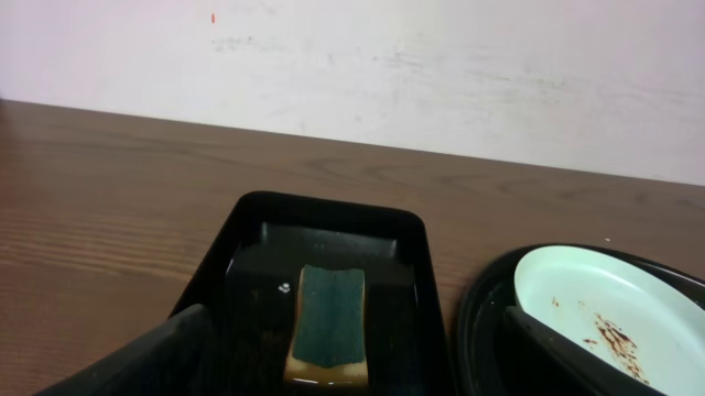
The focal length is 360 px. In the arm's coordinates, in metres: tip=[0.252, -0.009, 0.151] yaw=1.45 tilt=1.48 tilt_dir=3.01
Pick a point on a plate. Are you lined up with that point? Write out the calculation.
Plate: pixel (613, 308)
Going straight down, the gripper lands: below the picture
Offset right in the picture ≈ 0.270 m
Offset up in the picture ≈ 0.171 m
Picture right, in the arm's axes = (cos(yaw), sin(yaw)) = (cos(1.45), sin(1.45)) = (0.121, 0.993)
Picture up, in the arm's axes = (-sin(yaw), cos(yaw)) = (-0.993, 0.121)
Move = offset right × picture right + offset up × picture up = 0.270 × (0.121, 0.993) + 0.171 × (-0.993, 0.121) = (-0.137, 0.289) m
Target = tip + move = (0.252, -0.009) + (-0.137, 0.289) = (0.115, 0.280) m
Length of the move = √((-0.137)² + 0.289²) = 0.320 m
Lined up (within 0.02 m)? 0.320 ≥ 0.02, so no
